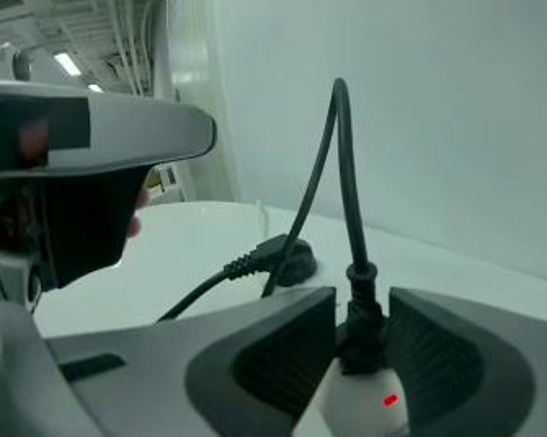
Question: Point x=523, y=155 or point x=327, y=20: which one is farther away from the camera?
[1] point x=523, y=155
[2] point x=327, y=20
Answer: 2

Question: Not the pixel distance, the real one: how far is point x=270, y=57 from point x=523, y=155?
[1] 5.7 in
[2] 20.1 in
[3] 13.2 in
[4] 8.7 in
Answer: 3

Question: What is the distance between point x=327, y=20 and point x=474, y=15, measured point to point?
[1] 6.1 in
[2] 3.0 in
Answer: 1

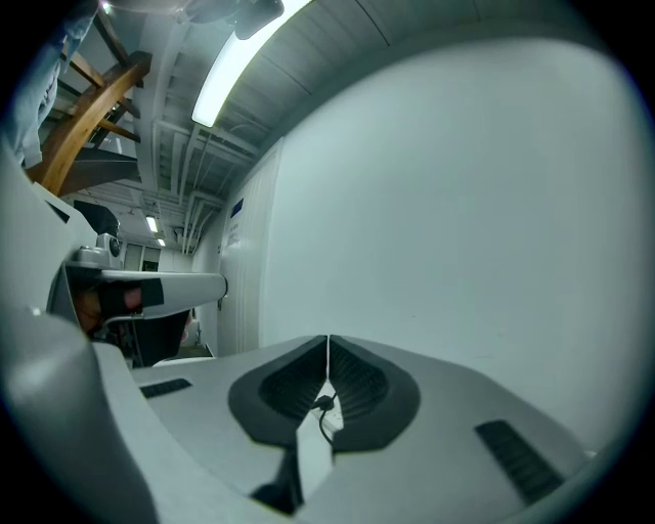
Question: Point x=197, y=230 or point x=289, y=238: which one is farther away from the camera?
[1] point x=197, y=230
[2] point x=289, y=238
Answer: 1

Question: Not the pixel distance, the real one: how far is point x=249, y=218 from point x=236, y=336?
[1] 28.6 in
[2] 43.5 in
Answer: 1

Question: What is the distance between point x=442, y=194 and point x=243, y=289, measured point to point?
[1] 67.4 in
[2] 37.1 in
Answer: 2

